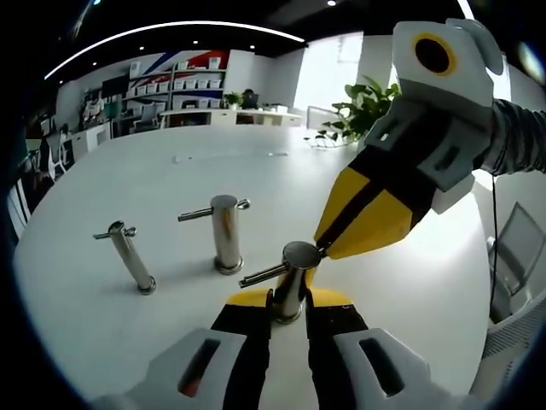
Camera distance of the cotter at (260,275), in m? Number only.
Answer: 0.081
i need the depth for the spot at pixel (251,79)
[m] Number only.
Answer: 4.224
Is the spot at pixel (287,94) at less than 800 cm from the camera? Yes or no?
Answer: Yes
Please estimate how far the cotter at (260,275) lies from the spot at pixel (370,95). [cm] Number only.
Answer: 79.2
